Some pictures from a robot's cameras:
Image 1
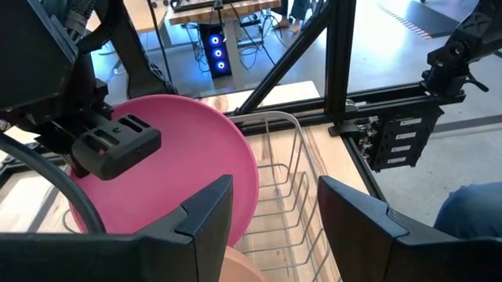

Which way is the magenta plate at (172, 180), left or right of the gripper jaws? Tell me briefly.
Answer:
I'd say left.
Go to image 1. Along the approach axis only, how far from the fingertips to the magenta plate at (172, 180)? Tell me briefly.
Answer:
About 15.9 cm along the axis.
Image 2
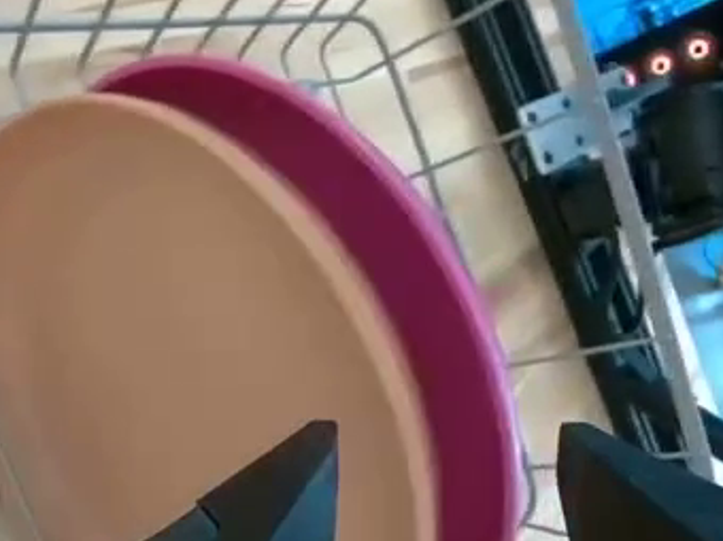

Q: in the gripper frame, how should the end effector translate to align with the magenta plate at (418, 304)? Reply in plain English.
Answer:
Needs 0.2 cm to the left and 0.9 cm up to point at the magenta plate at (418, 304).
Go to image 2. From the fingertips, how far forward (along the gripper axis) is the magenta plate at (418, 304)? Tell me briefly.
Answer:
4.8 cm forward.
